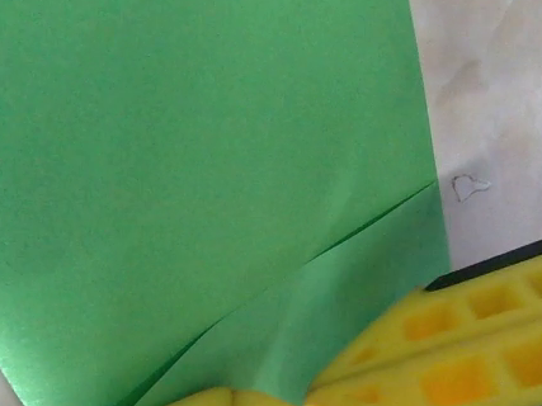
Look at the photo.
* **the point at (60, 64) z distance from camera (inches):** 2.6
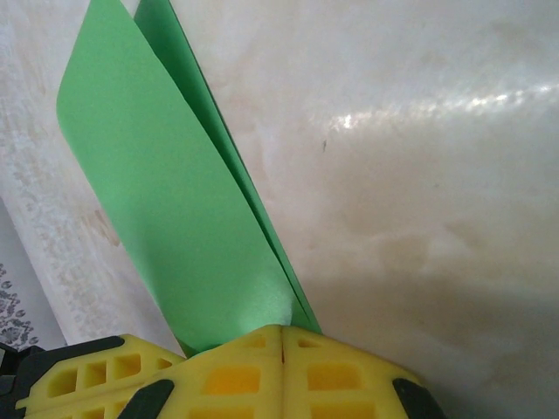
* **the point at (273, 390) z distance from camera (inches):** 2.4
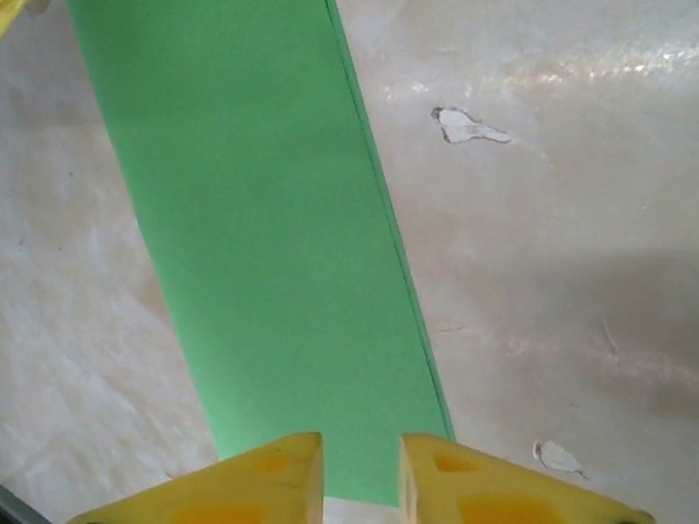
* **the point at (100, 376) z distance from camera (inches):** 10.1
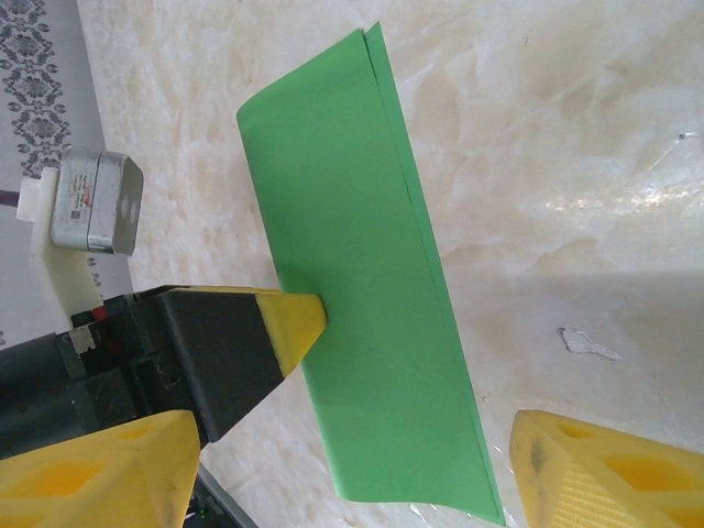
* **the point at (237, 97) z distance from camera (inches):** 10.6
